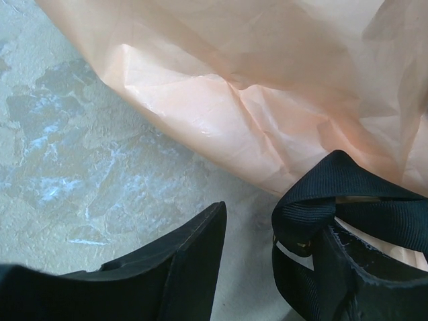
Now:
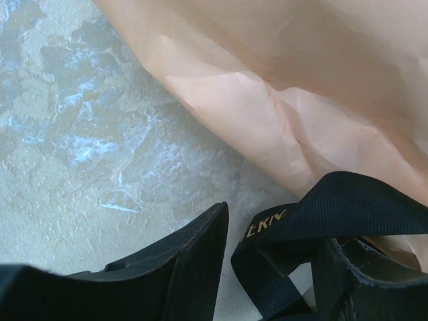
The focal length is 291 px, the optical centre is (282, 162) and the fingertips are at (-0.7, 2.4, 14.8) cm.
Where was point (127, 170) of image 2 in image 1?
[94, 205]
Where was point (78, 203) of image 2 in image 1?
[46, 241]
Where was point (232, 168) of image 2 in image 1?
[196, 192]
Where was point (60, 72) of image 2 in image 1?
[26, 119]
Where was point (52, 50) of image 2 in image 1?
[17, 98]
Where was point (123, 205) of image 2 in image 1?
[90, 239]
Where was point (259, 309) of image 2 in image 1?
out of view
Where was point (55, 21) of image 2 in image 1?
[19, 72]
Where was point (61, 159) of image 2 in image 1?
[28, 200]
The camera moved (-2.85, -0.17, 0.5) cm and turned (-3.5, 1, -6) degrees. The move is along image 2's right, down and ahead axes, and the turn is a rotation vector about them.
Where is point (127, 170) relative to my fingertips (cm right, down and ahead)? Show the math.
In image 1: (94, 205)
Lens distortion: small
Without the rotation = (94, 205) rotated by (3.5, -1, 6) degrees = (85, 167)
Parallax in x = 85 - 127 = -42 px
Pixels from centre = 85 - 282 = -197 px
Depth = (focal length × move right - pixels from centre × move ahead) / parallax = (291 × (-2.85) - (-197) × 0.5) / (-42) = (-829.35 - (-98.5)) / (-42) = -730.85 / (-42) = 17.4 cm
Right of the camera = (x - centre x) × depth / focal length = (127 - 282) × 17.4 / 291 = -9.3 cm
Down from the camera = (y - centre y) × depth / focal length = (170 - 162) × 17.4 / 291 = 0.5 cm
From the fingertips = (right, down, depth) - fingertips = (-9.3, 0.5, 17.4) - (-0.7, 2.4, 14.8) = (-8.6, -1.9, 2.6) cm
If I closed now, would that point be between the fingertips? no
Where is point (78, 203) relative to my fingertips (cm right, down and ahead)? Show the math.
In image 1: (46, 241)
Lens distortion: small
Without the rotation = (46, 241) rotated by (3.5, -1, 6) degrees = (34, 198)
Parallax in x = 34 - 78 = -44 px
Pixels from centre = 34 - 282 = -248 px
Depth = (focal length × move right - pixels from centre × move ahead) / parallax = (291 × (-2.85) - (-248) × 0.5) / (-44) = (-829.35 - (-124)) / (-44) = -705.35 / (-44) = 16.0 cm
Right of the camera ≈ -11.4 cm
Down from the camera ≈ 2.3 cm
From the fingertips = (right, down, depth) - fingertips = (-11.4, 2.3, 16.0) - (-0.7, 2.4, 14.8) = (-10.7, -0.1, 1.2) cm
If I closed now, would that point be between the fingertips? no
